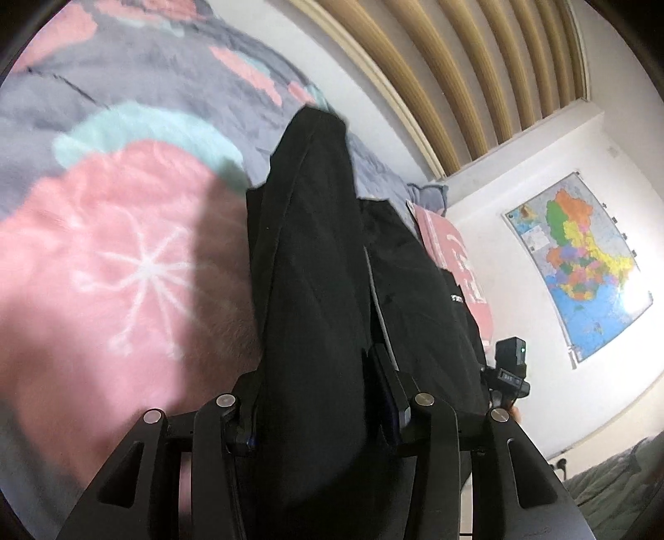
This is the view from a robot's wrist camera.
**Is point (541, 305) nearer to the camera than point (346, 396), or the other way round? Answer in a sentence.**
Out of point (346, 396) and point (541, 305), closest to the camera is point (346, 396).

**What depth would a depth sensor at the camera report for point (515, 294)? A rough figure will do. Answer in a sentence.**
Point (515, 294) lies at roughly 1.09 meters from the camera.

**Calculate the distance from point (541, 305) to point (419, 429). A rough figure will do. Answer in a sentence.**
The distance of point (541, 305) from point (419, 429) is about 1.46 meters.

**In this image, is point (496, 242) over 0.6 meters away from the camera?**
yes

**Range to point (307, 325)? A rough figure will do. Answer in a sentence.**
Point (307, 325) appears at a camera distance of 0.09 meters.

